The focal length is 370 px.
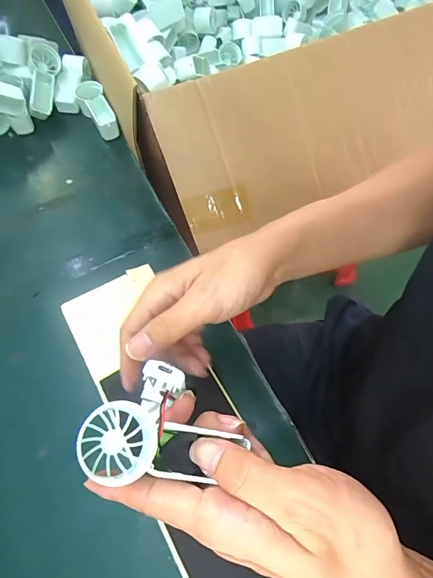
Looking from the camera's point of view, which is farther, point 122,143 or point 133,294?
point 122,143

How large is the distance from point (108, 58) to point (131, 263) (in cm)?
27.1

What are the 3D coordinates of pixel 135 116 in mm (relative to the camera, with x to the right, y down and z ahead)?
(-97, -209, 449)

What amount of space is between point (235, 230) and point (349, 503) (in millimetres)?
323

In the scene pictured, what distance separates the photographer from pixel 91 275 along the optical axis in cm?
43.3

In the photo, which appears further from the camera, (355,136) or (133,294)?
(355,136)

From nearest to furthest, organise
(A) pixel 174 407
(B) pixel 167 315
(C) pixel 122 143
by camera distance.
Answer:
(A) pixel 174 407
(B) pixel 167 315
(C) pixel 122 143

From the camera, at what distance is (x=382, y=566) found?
17.4 cm

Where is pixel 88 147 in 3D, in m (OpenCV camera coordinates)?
(-0.184, -0.202, 0.532)

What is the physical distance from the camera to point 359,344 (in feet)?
1.624

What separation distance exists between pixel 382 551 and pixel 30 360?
0.348 m

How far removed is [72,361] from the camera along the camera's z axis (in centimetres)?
38.6

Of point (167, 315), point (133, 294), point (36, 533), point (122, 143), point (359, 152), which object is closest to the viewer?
point (167, 315)

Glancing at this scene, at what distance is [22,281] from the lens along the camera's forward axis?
426 mm

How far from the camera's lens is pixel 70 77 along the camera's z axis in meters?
0.567

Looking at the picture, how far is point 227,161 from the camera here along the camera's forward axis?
443mm

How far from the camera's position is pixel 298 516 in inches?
6.66

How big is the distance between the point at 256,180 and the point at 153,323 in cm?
27.0

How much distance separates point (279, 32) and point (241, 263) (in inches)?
27.17

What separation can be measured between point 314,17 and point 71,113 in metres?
0.571

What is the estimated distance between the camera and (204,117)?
423mm

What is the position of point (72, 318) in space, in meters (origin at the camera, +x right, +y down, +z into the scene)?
(-0.157, 0.032, 0.405)

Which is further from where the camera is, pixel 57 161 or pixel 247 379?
pixel 57 161
